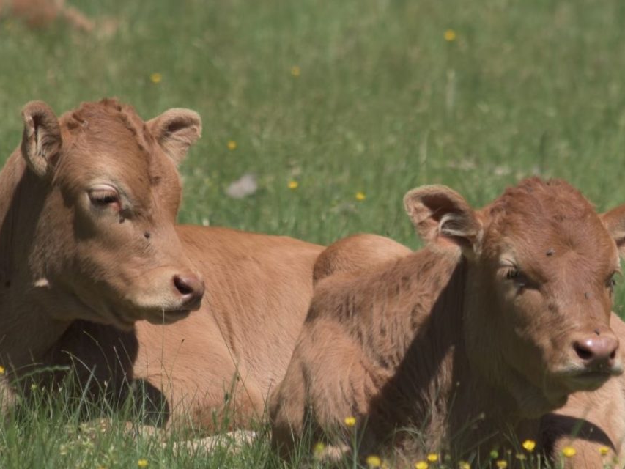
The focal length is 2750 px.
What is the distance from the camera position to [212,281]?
1499 centimetres

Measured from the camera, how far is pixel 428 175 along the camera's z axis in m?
19.6

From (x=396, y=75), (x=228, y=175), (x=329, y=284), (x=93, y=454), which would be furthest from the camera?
(x=396, y=75)

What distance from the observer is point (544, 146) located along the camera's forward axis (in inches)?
820

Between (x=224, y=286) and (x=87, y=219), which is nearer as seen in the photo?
(x=87, y=219)

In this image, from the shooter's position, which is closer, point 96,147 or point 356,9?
point 96,147

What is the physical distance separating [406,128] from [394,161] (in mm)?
1628

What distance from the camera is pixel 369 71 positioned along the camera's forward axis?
2431 cm

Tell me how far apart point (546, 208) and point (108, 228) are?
2514mm

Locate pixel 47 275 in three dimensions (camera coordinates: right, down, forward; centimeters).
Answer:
(-119, 18, 1241)

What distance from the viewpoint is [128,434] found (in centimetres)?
1115

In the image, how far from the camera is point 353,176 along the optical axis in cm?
1956

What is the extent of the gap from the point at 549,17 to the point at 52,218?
57.2ft

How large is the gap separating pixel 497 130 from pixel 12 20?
5.11 m

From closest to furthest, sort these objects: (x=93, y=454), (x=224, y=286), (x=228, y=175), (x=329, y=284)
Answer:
1. (x=93, y=454)
2. (x=329, y=284)
3. (x=224, y=286)
4. (x=228, y=175)

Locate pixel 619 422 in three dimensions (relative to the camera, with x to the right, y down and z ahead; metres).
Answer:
(1.28, 0.78, 11.48)

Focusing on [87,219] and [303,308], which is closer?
[87,219]

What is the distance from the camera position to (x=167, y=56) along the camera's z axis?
24.0m

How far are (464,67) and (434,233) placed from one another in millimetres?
14549

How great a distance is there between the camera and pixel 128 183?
39.6 feet

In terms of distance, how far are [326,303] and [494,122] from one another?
1043 centimetres

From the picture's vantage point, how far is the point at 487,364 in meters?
10.7

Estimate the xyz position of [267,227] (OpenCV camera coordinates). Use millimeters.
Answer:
(-294, -46, 18127)
